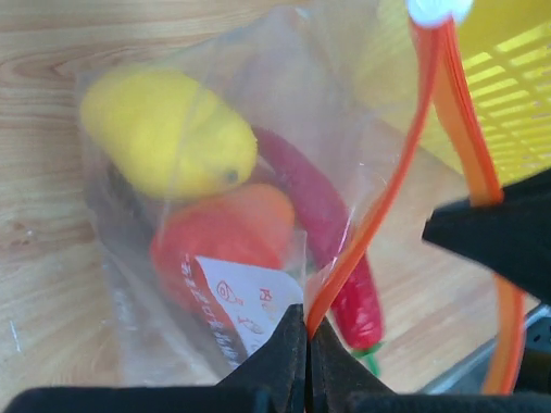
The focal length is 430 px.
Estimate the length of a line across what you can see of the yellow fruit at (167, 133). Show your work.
Actual size ≈ 6.9 cm
Edges: (125, 176), (210, 90)
Size in the image = √((210 - 125)² + (176 - 90)²) = 121 px
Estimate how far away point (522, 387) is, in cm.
50.9
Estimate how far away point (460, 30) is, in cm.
27.4
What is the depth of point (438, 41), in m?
0.120
